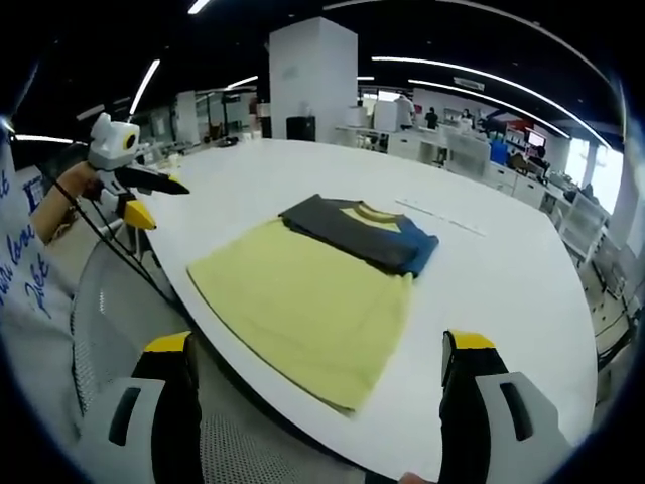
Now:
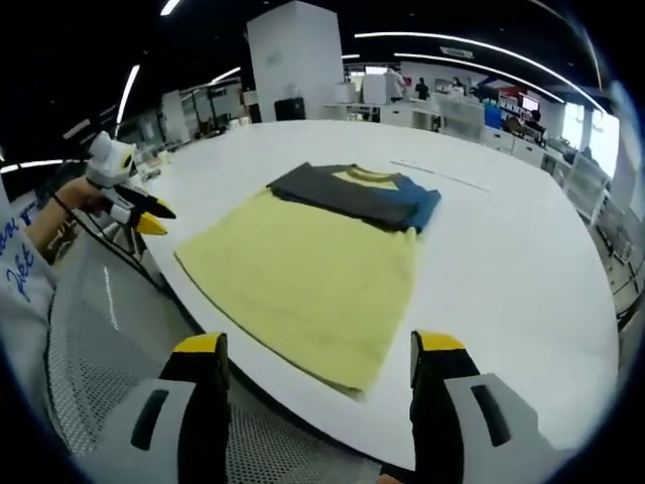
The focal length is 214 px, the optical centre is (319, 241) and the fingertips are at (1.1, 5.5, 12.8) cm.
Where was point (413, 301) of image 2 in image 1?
[404, 339]
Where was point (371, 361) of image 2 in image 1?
[363, 387]
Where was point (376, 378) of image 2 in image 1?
[367, 401]
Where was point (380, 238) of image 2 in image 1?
[380, 280]
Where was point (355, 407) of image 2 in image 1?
[348, 424]
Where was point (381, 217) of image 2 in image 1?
[382, 259]
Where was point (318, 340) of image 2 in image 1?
[319, 366]
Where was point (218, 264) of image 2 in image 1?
[230, 288]
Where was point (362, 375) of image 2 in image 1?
[355, 398]
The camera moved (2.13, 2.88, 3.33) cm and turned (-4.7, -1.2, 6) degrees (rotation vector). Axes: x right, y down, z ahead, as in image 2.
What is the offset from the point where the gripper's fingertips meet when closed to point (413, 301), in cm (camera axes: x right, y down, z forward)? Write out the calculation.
Match in image 1: (404, 339)
Lens distortion: too large to triangulate
Depth by eye: about 21.8 cm
Right of the camera: about 10.6 cm
Down from the camera: about 6.8 cm
Offset = (right, down, depth) - fingertips = (10.6, 6.8, 21.8) - (1.1, 5.5, 12.8) = (9.5, 1.3, 9.0) cm
Between the fingers? no
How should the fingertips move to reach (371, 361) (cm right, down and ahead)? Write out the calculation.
Match in image 1: (363, 387)
Lens distortion: too large to triangulate
Depth by eye: about 17.3 cm
Right of the camera: about 4.8 cm
Down from the camera: about 11.2 cm
Offset = (right, down, depth) - fingertips = (4.8, 11.2, 17.3) - (1.1, 5.5, 12.8) = (3.7, 5.7, 4.5) cm
Between the fingers? no
